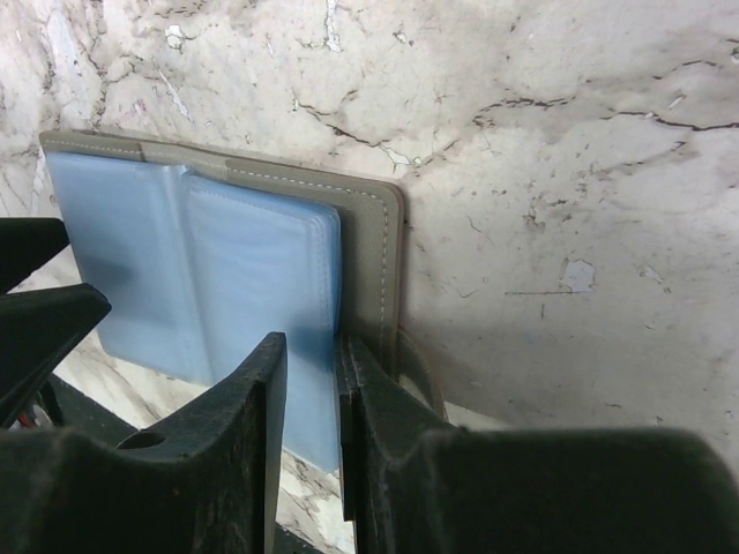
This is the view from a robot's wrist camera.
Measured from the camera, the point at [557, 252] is 11.1 centimetres away.
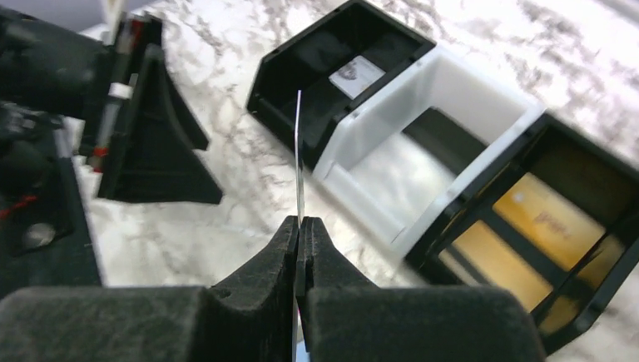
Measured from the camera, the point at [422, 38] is 37.4 centimetres away.
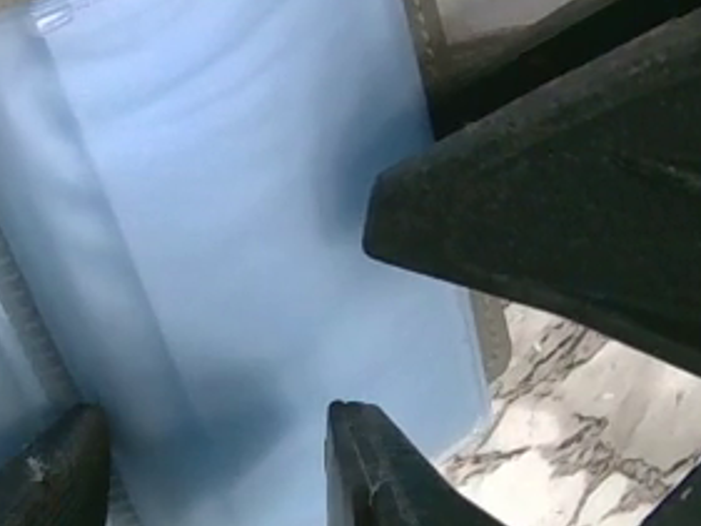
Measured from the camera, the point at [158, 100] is 13.3 centimetres away.
